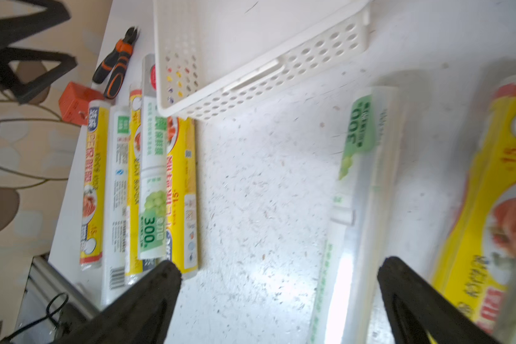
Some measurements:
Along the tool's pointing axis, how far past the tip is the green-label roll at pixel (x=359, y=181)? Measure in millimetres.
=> Approximately 90mm.
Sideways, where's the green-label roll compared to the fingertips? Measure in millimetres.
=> 74mm right or so.
